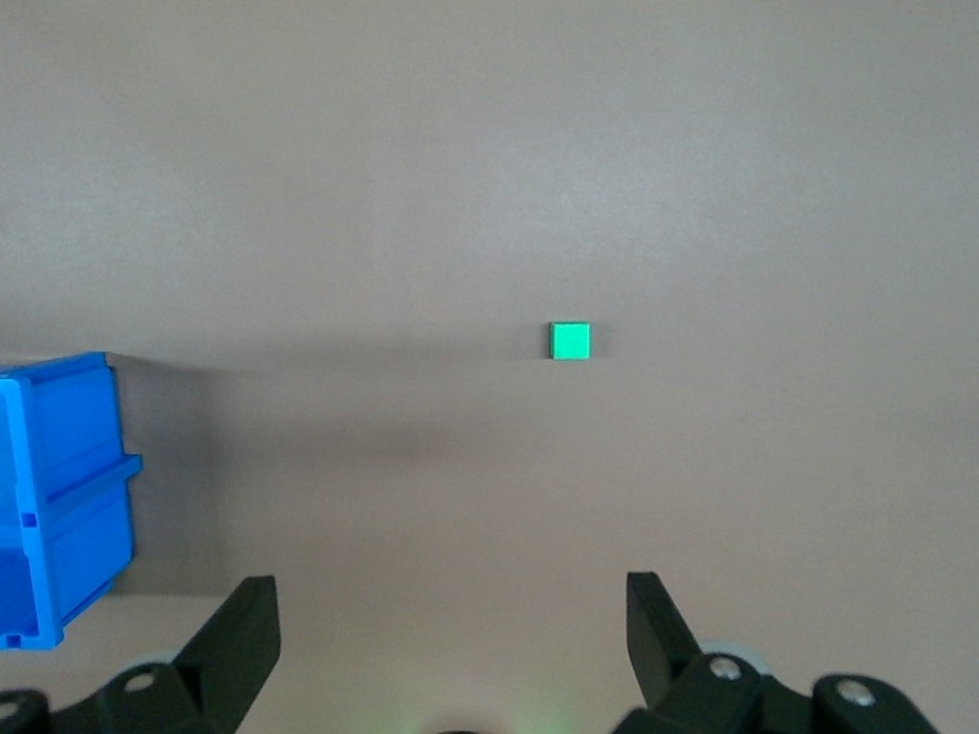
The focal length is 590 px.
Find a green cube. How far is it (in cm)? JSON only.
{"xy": [569, 335], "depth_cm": 57.9}
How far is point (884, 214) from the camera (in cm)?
58.2
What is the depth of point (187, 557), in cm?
67.0
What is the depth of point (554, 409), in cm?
62.8
